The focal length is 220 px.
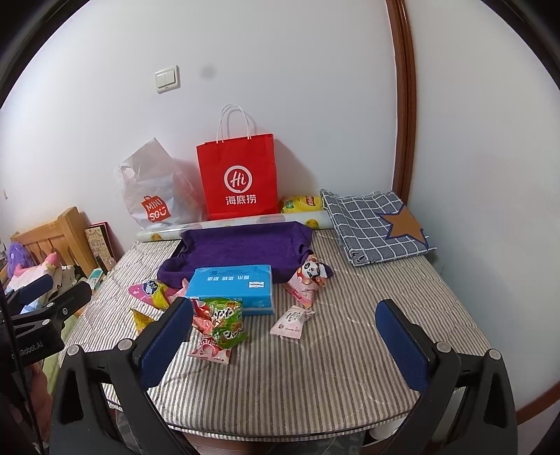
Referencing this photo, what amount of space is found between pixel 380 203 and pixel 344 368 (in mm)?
533

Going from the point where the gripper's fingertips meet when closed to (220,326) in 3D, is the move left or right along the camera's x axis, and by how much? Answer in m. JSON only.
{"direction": "left", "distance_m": 0.092}

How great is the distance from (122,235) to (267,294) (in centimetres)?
86.3

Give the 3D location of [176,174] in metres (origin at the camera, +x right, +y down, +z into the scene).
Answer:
(-0.333, -0.198, 0.586)

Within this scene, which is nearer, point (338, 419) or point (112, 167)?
point (338, 419)

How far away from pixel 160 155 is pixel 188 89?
24.2 centimetres

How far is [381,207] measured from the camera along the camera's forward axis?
63.4 cm

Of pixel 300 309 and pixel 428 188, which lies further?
pixel 428 188

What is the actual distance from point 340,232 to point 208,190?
40.9cm

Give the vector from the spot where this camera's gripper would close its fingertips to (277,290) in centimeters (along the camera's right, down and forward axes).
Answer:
(-1.6, 7.0, 30.0)

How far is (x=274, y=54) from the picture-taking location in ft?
1.59

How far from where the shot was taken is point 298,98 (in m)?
0.58

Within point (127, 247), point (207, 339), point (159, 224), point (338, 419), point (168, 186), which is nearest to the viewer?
point (338, 419)

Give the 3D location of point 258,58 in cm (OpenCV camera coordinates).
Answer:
(-8.2, -55.6, 49.2)

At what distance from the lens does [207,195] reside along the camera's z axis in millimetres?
633

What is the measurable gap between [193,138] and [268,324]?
0.62 m

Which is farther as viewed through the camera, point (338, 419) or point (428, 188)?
point (428, 188)

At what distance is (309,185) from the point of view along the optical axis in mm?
742

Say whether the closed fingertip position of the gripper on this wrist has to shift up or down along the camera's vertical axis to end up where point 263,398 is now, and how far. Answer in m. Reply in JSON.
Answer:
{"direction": "down", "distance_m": 0.185}

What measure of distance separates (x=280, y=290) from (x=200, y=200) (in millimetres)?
443

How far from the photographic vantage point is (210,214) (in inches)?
26.26

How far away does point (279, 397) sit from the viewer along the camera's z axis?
0.786ft

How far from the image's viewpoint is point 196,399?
0.744 feet

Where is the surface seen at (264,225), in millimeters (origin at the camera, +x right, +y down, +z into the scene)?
(-56, -37, 608)

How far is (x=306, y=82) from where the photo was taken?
54.5 cm

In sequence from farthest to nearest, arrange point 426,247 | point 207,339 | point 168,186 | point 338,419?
point 168,186, point 426,247, point 207,339, point 338,419

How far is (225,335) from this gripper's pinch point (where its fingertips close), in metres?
0.21
